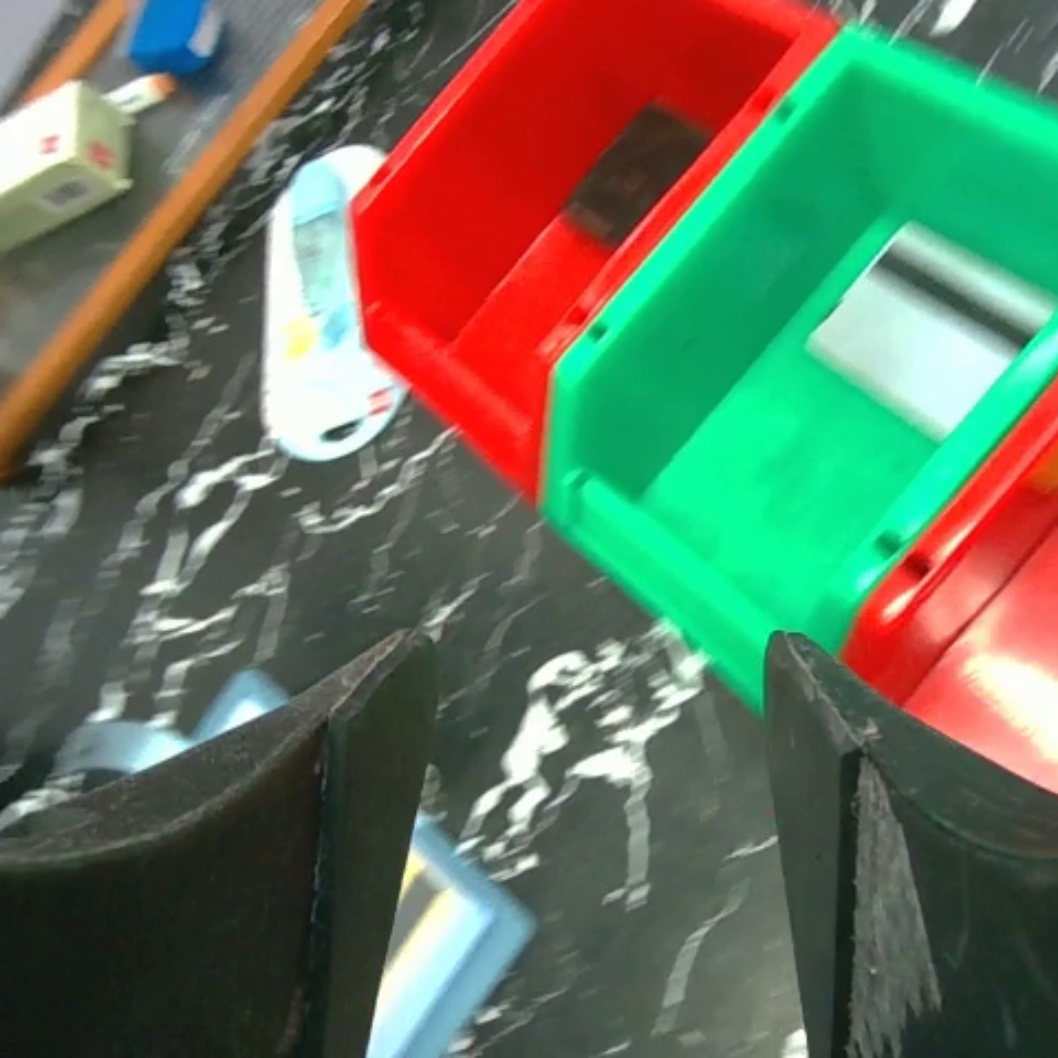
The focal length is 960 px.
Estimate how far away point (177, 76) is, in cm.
52.1
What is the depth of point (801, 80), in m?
0.290
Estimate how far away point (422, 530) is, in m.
0.393
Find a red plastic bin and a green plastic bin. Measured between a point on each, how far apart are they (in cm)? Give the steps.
Red plastic bin: pixel (1028, 640), depth ≈ 29.3 cm
Green plastic bin: pixel (748, 486), depth ≈ 34.2 cm
Difference in the image plane ≈ 9.5 cm
Depth difference = 34.2 - 29.3 = 4.9 cm
Straight-line distance = √(difference in the image plane² + depth difference²) = √(9.5² + 4.9²) = 10.7 cm
